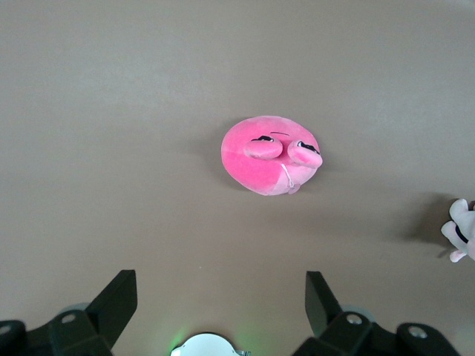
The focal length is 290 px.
### Give me the in-plane correction for aiming the gripper at the pink toy. (in centimeters)
5.8 centimetres right, 7.7 centimetres up

### In the direction the gripper is pointing, how far off is the pink toy (centimeters)?
28.6 centimetres

